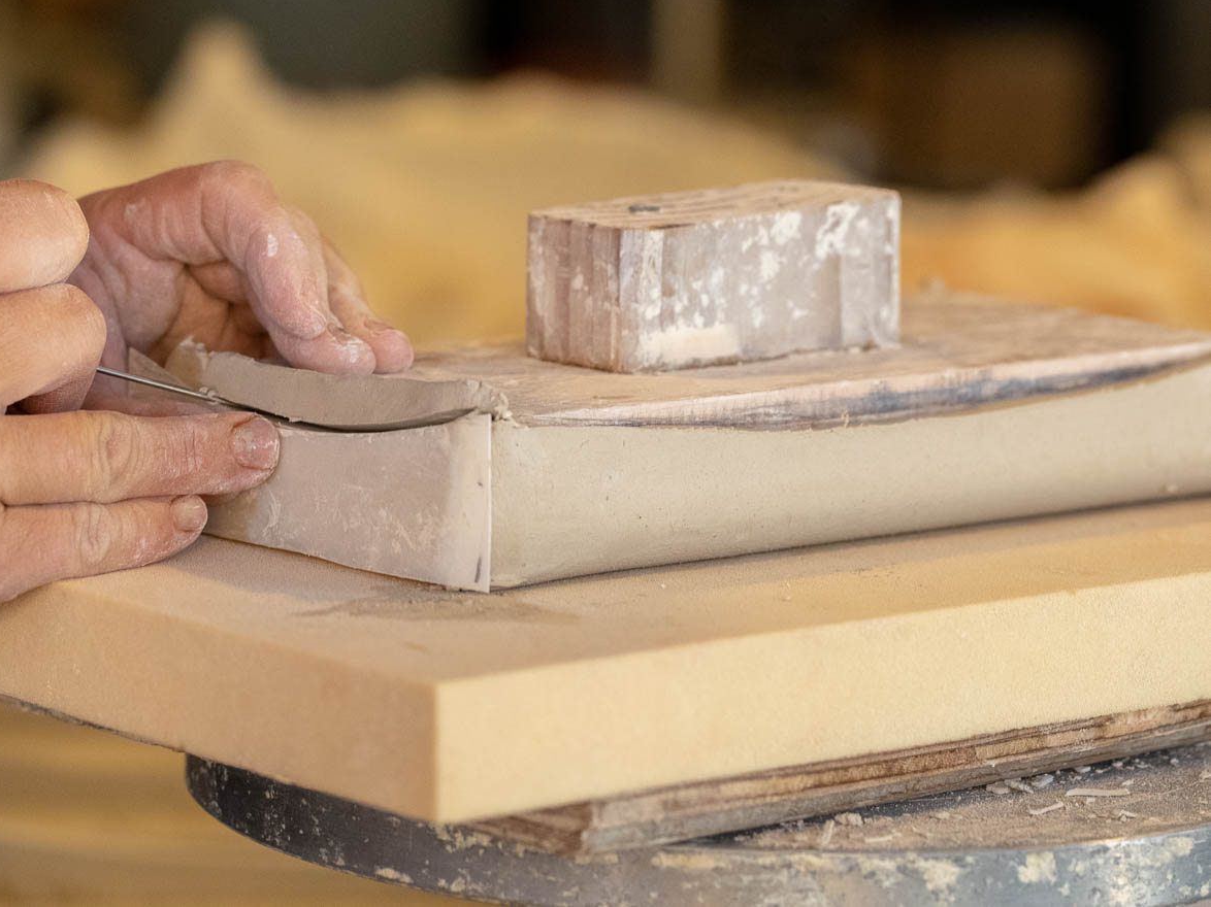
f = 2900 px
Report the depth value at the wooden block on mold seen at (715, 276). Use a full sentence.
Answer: The estimated depth of the wooden block on mold seen at (715, 276) from the camera is 678 mm.
